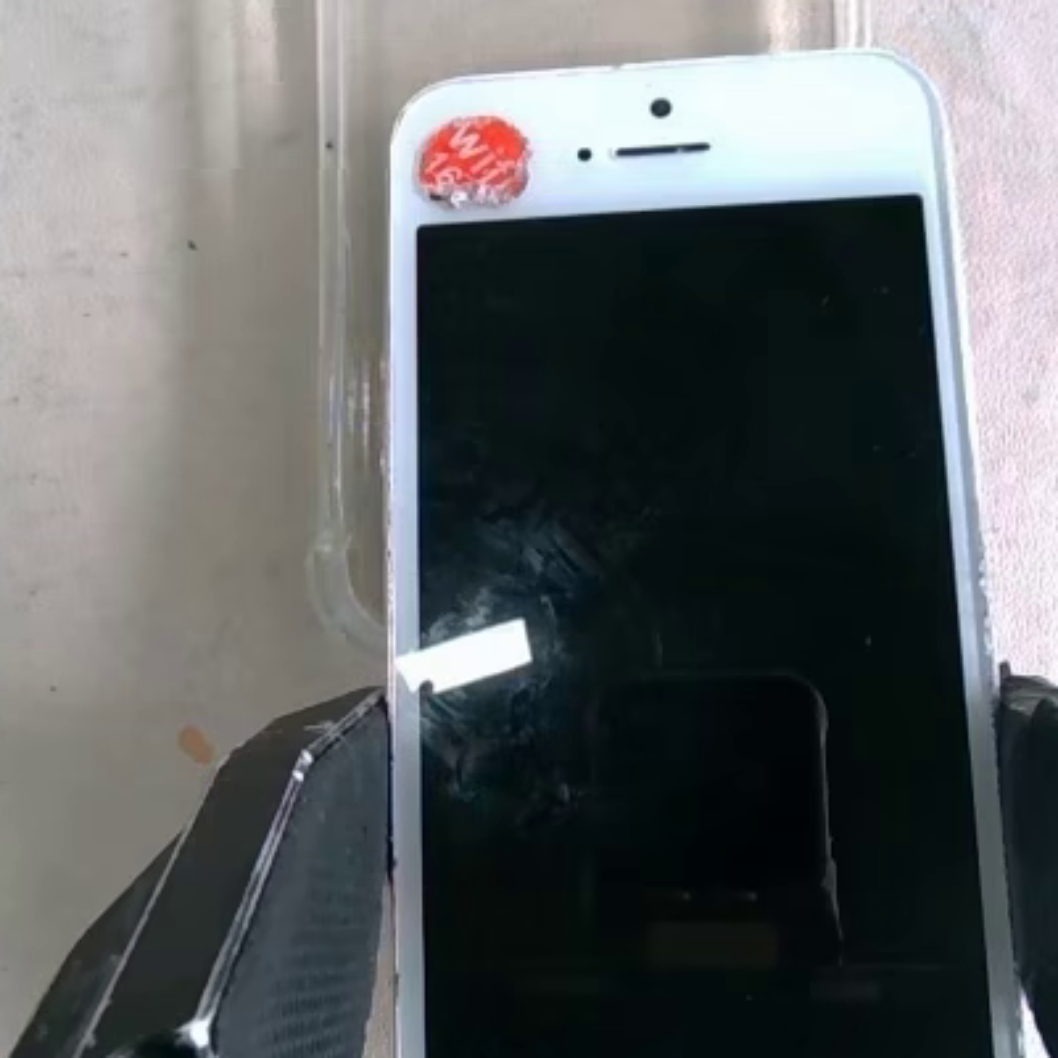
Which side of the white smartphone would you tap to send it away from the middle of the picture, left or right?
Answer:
Left
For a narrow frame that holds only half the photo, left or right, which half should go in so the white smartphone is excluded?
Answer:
Left
